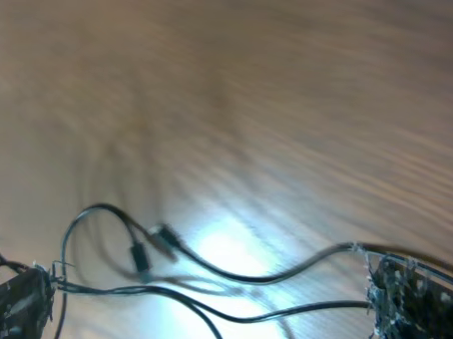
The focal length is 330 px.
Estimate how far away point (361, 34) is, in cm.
22.8
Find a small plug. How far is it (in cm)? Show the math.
Pixel: (140, 258)
Edges: (135, 242), (147, 282)
Span in the image = √((147 − 135)² + (282 − 242)²) = 42 px
Physical span ≈ 4.4 cm
Depth = focal length × physical span ÷ span in the image = 330 × 4.4 ÷ 42 = 34.6 cm
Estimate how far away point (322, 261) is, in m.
0.257
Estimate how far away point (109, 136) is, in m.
0.338
